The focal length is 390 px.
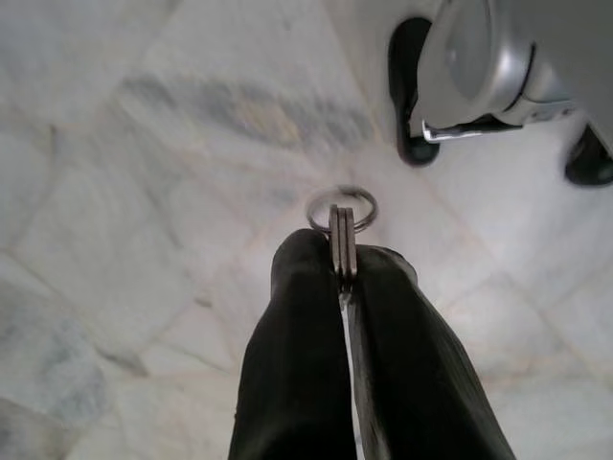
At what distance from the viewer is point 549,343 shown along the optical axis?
673mm

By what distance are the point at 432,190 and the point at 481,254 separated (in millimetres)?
137

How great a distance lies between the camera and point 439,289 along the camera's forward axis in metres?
0.662

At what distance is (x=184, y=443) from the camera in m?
0.878

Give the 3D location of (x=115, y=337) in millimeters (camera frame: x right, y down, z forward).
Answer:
(-411, 233, 817)

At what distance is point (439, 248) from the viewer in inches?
25.11

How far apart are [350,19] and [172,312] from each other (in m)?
0.602

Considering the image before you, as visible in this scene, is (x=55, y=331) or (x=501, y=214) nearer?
(x=501, y=214)

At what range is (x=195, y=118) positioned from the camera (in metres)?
0.619

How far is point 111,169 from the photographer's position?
26.45 inches

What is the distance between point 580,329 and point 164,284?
742mm

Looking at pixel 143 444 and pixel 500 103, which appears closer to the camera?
pixel 500 103

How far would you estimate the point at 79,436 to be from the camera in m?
0.916

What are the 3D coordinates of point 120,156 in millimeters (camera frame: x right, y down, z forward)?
(-323, -119, 661)

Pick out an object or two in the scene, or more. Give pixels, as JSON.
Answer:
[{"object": "key ring", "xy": [341, 208]}]

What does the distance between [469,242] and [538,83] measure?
446 mm

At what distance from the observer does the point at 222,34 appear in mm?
572

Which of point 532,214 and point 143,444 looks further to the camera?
point 143,444
